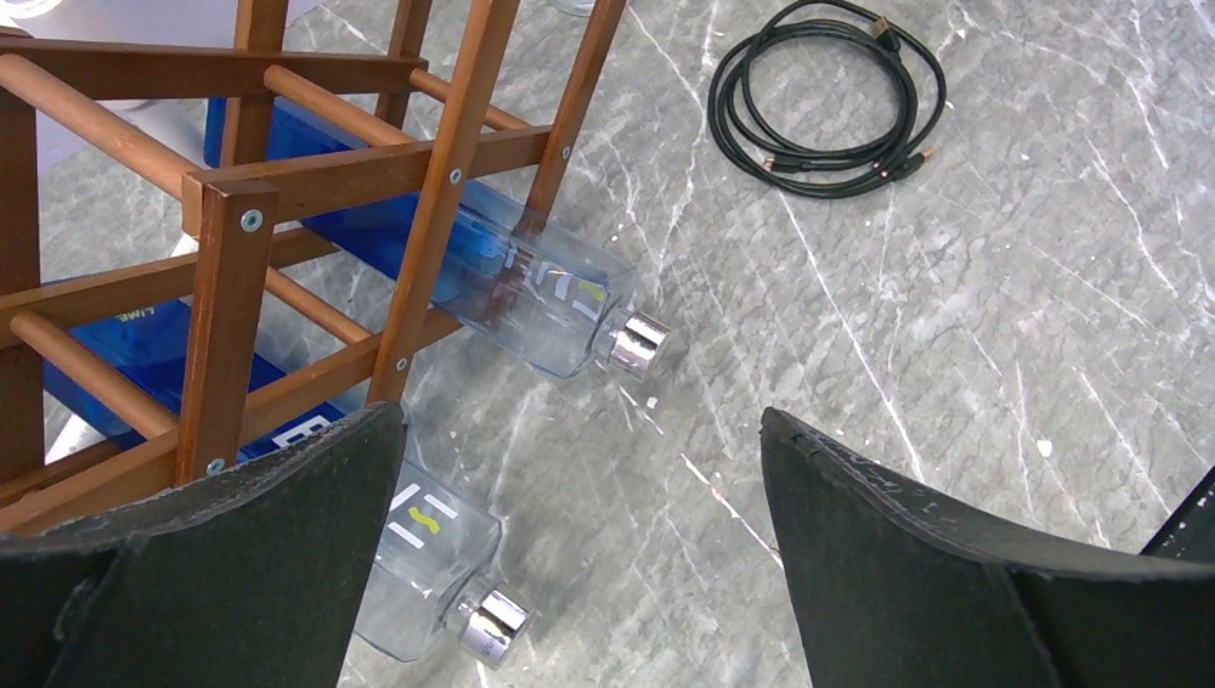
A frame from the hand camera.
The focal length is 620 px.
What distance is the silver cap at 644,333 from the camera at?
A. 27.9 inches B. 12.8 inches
B
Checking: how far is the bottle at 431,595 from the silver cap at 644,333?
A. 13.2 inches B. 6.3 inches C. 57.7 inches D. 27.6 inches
B
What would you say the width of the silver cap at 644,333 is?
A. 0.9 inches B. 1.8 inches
A
